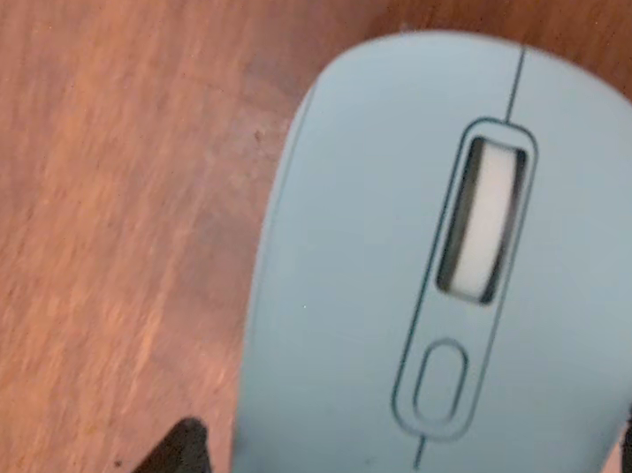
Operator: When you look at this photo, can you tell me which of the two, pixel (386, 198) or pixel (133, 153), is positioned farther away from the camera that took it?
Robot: pixel (133, 153)
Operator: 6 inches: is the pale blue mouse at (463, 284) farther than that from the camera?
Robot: No.
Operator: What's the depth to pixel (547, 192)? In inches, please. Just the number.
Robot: 3.1
